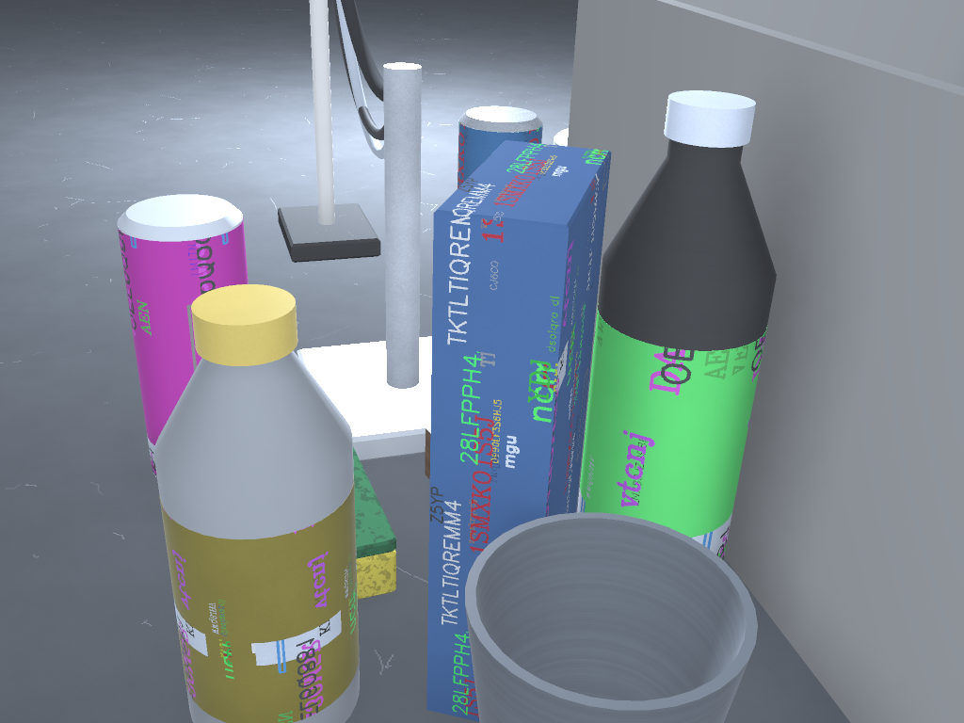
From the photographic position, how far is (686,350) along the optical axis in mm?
346

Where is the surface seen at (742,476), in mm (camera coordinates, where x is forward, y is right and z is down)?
(414, 111, 49)

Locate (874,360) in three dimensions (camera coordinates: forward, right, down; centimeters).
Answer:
(32.2, 13.0, 0.0)

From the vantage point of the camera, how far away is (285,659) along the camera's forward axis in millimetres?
311

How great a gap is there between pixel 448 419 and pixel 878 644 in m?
0.172

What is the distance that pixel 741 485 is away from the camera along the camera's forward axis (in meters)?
0.415

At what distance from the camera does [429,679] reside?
0.343 metres

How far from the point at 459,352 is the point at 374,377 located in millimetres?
268

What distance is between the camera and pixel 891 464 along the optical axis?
31.8 cm

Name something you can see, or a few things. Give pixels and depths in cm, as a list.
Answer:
- box (506, 371): 28.0 cm

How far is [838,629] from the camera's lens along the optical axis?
0.355m

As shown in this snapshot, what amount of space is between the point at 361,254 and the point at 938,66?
418 mm

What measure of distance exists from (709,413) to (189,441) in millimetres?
186

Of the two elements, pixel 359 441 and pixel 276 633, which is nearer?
pixel 276 633

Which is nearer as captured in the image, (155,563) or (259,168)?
(155,563)

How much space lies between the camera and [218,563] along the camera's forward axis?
29.2 centimetres

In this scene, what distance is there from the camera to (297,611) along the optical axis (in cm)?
30.5

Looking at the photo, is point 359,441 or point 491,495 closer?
point 491,495
